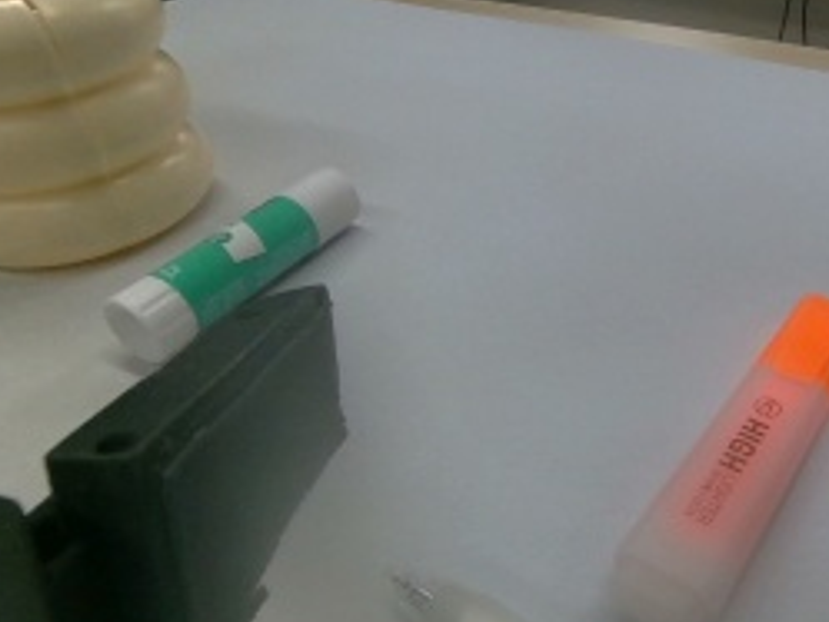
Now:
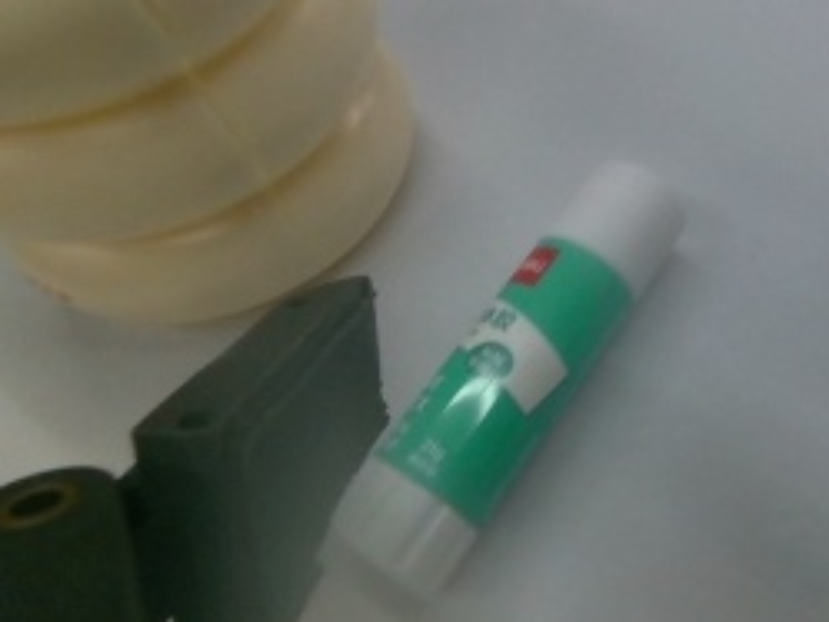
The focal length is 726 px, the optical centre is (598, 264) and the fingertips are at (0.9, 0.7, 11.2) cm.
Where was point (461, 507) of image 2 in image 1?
[185, 294]
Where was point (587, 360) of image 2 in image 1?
[280, 252]
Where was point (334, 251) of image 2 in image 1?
[148, 226]
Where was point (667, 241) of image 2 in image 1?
[349, 214]
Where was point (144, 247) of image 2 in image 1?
[23, 203]
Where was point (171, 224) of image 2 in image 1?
[44, 184]
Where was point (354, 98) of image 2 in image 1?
[171, 140]
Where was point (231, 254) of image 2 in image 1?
[79, 213]
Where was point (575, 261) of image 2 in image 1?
[284, 204]
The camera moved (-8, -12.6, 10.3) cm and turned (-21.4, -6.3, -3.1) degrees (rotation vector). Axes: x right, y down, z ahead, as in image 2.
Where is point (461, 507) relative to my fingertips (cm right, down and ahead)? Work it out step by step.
Match in image 1: (185, 294)
Lens distortion: small
Without the rotation = (185, 294) rotated by (21.4, 6.3, 3.1) degrees = (271, -2)
Parallax in y = -2 - 507 = -509 px
Pixels from centre = -2 - 264 = -266 px
Depth = (focal length · move down - pixels from centre · move ahead) / parallax = (726 · (-12.6) - (-266) · 10.3) / (-509) = (-9147.6 - (-2739.8)) / (-509) = -6407.8 / (-509) = 12.6 cm
Right of the camera = (x - centre x) · depth / focal length = (461 - 598) · 12.6 / 726 = -2.4 cm
Down from the camera = (y - centre y) · depth / focal length = (507 - 264) · 12.6 / 726 = 4.2 cm
From the fingertips = (right, down, depth) - fingertips = (-2.4, 4.2, 12.6) - (0.9, 0.7, 11.2) = (-3.3, 3.5, 1.4) cm
Between the fingers? no
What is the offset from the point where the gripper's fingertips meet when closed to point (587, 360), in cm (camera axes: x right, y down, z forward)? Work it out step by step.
Match in image 1: (280, 252)
Lens distortion: small
Without the rotation = (280, 252) rotated by (21.4, 6.3, 3.1) degrees = (359, -44)
Parallax in y = -44 - 360 = -404 px
Pixels from centre = -44 - 264 = -308 px
Depth = (focal length · move down - pixels from centre · move ahead) / parallax = (726 · (-12.6) - (-308) · 10.3) / (-404) = (-9147.6 - (-3172.4)) / (-404) = -5975.2 / (-404) = 14.8 cm
Right of the camera = (x - centre x) · depth / focal length = (587 - 598) · 14.8 / 726 = -0.2 cm
Down from the camera = (y - centre y) · depth / focal length = (360 - 264) · 14.8 / 726 = 2.0 cm
From the fingertips = (right, down, depth) - fingertips = (-0.2, 2.0, 14.8) - (0.9, 0.7, 11.2) = (-1.1, 1.3, 3.6) cm
Between the fingers? no
